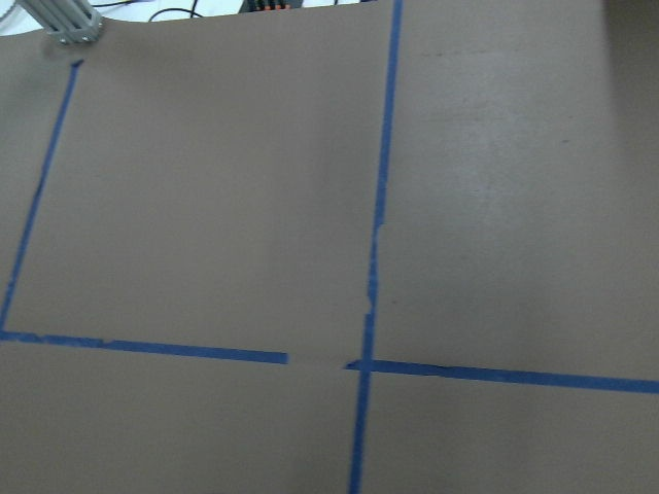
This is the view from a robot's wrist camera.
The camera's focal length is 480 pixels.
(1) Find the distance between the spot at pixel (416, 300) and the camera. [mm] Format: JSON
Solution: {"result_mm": 427}
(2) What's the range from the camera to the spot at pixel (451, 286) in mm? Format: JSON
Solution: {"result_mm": 425}
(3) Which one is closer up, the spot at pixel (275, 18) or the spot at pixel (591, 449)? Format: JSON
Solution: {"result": "spot at pixel (591, 449)"}
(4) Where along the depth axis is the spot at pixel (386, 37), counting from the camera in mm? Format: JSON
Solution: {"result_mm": 522}
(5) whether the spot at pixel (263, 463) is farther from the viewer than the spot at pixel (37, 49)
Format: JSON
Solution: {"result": false}
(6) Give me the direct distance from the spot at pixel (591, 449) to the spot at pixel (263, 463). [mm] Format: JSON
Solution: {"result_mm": 264}
